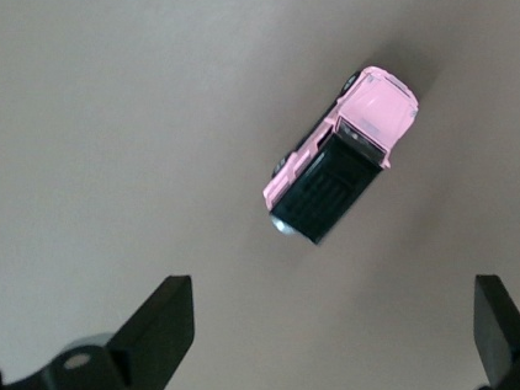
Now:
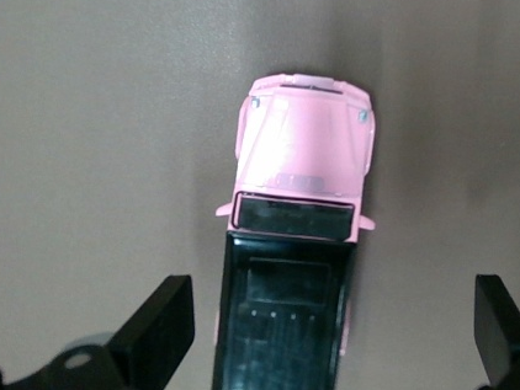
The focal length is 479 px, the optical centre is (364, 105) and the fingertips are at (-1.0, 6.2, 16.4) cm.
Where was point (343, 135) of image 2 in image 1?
[398, 116]
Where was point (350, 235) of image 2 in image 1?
[382, 164]
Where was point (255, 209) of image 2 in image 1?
[344, 128]
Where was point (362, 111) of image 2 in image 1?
[413, 109]
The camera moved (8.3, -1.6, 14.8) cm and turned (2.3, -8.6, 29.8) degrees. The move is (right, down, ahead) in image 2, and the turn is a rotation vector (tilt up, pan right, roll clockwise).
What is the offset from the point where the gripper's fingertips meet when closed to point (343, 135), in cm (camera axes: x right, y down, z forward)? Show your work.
Match in image 1: (398, 116)
Lens distortion: small
Without the rotation = (398, 116) rotated by (-2.3, 8.6, -29.8) degrees = (474, 97)
Parallax in x = 474 − 343 = 131 px
Pixels from centre = 474 − 364 = 110 px
Depth = (focal length × move right − pixels from centre × move ahead) ÷ parallax = (479 × 8.3 − 110 × 14.8) ÷ 131 = (3975.7 − 1628) ÷ 131 = 2347.7 ÷ 131 = 17.9 cm
Right of the camera = (x − centre x) × depth ÷ focal length = (343 − 364) × 17.9 ÷ 479 = -0.8 cm
Down from the camera = (y − centre y) × depth ÷ focal length = (135 − 105) × 17.9 ÷ 479 = 1.1 cm
Offset = (right, down, depth) − fingertips = (-0.8, 1.1, 17.9) − (-1.0, 6.2, 16.4) = (0.2, -5.1, 1.5) cm
If I closed now, would that point be between the fingertips? no
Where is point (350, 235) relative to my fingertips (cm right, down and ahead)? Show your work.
Match in image 1: (382, 164)
Lens distortion: small
Without the rotation = (382, 164) rotated by (-2.3, 8.6, -29.8) degrees = (485, 148)
Parallax in x = 485 − 350 = 135 px
Pixels from centre = 485 − 364 = 121 px
Depth = (focal length × move right − pixels from centre × move ahead) ÷ parallax = (479 × 8.3 − 121 × 14.8) ÷ 135 = (3975.7 − 1790.8) ÷ 135 = 2184.9 ÷ 135 = 16.2 cm
Right of the camera = (x − centre x) × depth ÷ focal length = (350 − 364) × 16.2 ÷ 479 = -0.5 cm
Down from the camera = (y − centre y) × depth ÷ focal length = (235 − 105) × 16.2 ÷ 479 = 4.4 cm
Offset = (right, down, depth) − fingertips = (-0.5, 4.4, 16.2) − (-1.0, 6.2, 16.4) = (0.5, -1.8, -0.2) cm
If I closed now, would that point be between the fingertips? maybe
